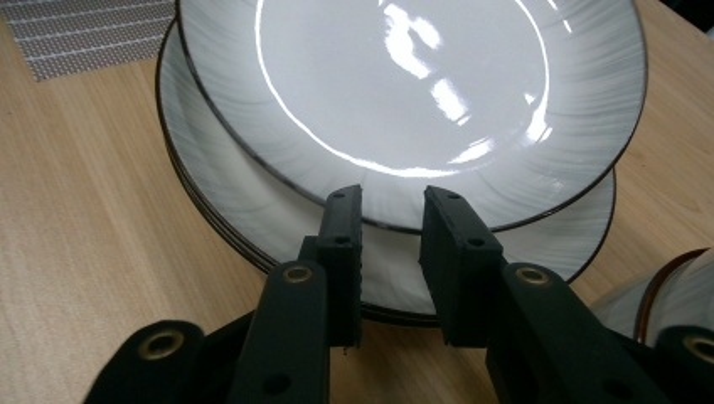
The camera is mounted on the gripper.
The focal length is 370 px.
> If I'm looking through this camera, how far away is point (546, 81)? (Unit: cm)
17.8
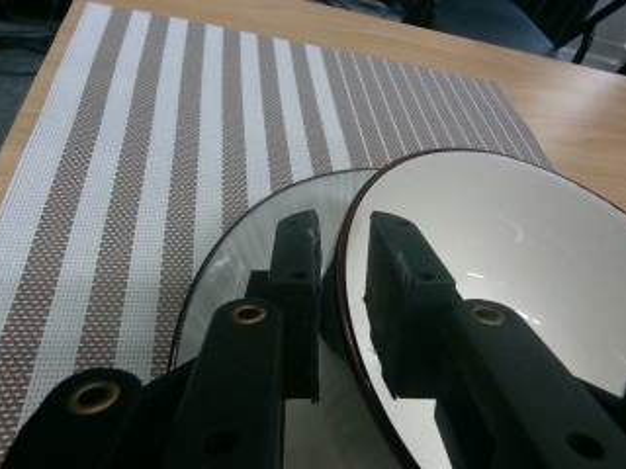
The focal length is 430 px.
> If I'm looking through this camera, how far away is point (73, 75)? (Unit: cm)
21.3
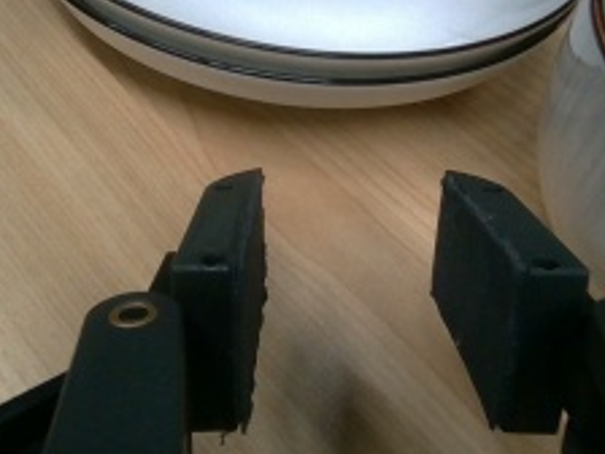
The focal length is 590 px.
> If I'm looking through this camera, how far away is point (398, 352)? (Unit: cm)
13.1
